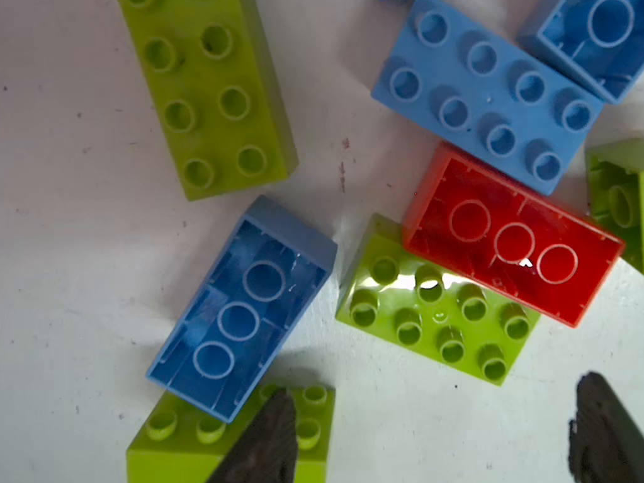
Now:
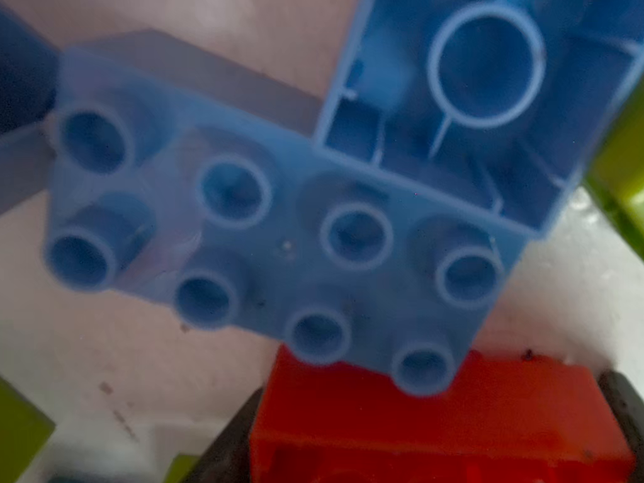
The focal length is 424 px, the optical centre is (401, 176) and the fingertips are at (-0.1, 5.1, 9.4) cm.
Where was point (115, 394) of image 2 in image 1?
[349, 150]
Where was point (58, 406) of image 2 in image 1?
[307, 148]
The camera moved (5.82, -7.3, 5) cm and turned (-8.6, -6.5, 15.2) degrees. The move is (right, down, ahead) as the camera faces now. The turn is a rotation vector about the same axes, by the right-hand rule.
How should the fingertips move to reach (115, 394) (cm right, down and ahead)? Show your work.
Match in image 1: (349, 150)
Lens distortion: small
Corrected for the turn = (349, 150) rotated by (8.6, 6.5, -15.2) degrees = (383, 95)
Shift in y = 95 − 394 = -299 px
Pixels from centre = 95 − 176 = -81 px
Depth = (focal length × move down − pixels from centre × move ahead) ÷ shift = (424 × (-7.3) − (-81) × 5) ÷ (-299) = (-3095.2 − (-405)) ÷ (-299) = -2690.2 ÷ (-299) = 9.0 cm
Right of the camera ≈ -6.1 cm
Down from the camera ≈ 4.4 cm
From the fingertips = (right, down, depth) − fingertips = (-6.1, 4.4, 9.0) − (-0.1, 5.1, 9.4) = (-6.0, -0.7, -0.4) cm
Would the fingertips close on that exact spot? no
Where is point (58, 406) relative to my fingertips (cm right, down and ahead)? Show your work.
Match in image 1: (307, 148)
Lens distortion: small
Corrected for the turn = (307, 148) rotated by (8.6, 6.5, -15.2) degrees = (342, 104)
Shift in y = 104 − 406 = -302 px
Pixels from centre = 104 − 176 = -72 px
Depth = (focal length × move down − pixels from centre × move ahead) ÷ shift = (424 × (-7.3) − (-72) × 5) ÷ (-302) = (-3095.2 − (-360)) ÷ (-302) = -2735.2 ÷ (-302) = 9.1 cm
Right of the camera ≈ -7.4 cm
Down from the camera ≈ 4.6 cm
From the fingertips = (right, down, depth) − fingertips = (-7.4, 4.6, 9.1) − (-0.1, 5.1, 9.4) = (-7.3, -0.5, -0.3) cm
Would the fingertips close on that exact spot? no
